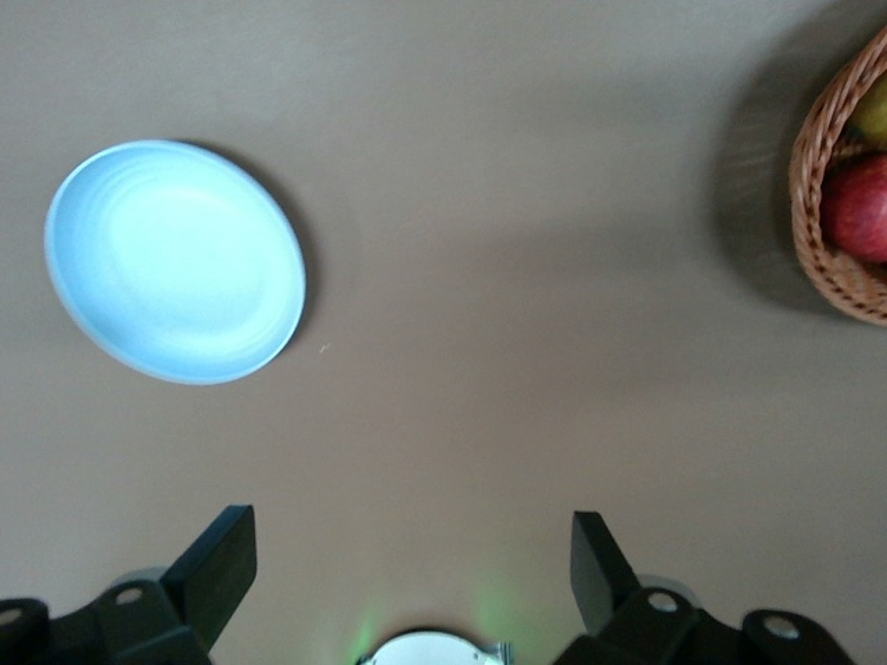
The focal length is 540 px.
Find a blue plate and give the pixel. x=173, y=261
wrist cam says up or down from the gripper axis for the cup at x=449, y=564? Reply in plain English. I can't find the cup in this picture.
